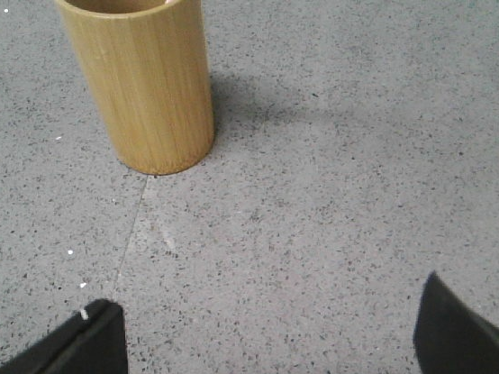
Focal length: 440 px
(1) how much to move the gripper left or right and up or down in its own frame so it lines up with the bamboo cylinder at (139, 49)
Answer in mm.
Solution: It's 70 mm left and 65 mm up.
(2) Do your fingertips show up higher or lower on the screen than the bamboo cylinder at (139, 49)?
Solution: In the camera image, the fingertips appear lower than the bamboo cylinder at (139, 49).
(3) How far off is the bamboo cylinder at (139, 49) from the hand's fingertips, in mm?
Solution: It's 187 mm.
